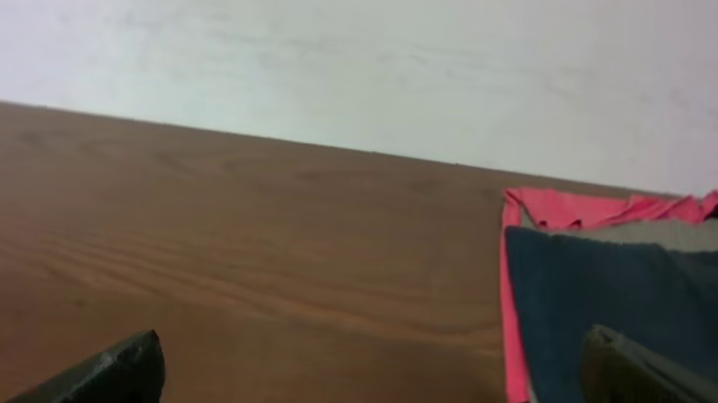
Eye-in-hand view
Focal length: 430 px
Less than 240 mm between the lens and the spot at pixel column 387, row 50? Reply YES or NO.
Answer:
NO.
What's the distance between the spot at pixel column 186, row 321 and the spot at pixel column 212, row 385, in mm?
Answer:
63 mm.
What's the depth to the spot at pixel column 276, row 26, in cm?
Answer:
55.0 cm.
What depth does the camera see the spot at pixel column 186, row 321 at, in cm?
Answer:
31.5 cm.
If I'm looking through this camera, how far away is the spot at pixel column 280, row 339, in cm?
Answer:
30.6 cm.
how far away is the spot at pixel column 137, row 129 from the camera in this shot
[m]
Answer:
0.616 m.
